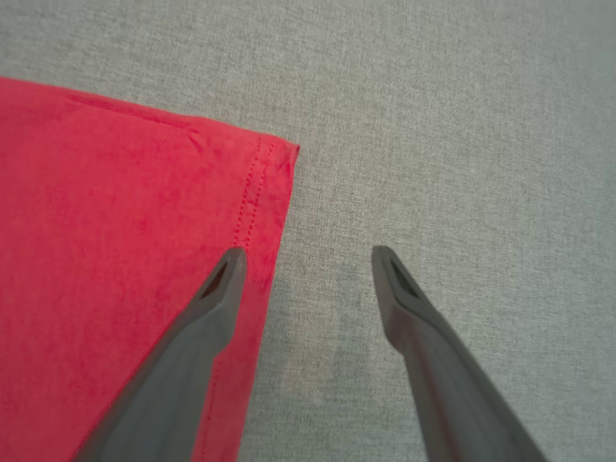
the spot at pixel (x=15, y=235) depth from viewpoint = 105 millimetres
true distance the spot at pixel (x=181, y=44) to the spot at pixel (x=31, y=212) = 89 millimetres
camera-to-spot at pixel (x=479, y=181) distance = 167 millimetres
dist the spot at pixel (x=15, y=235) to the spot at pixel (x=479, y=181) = 203 millimetres
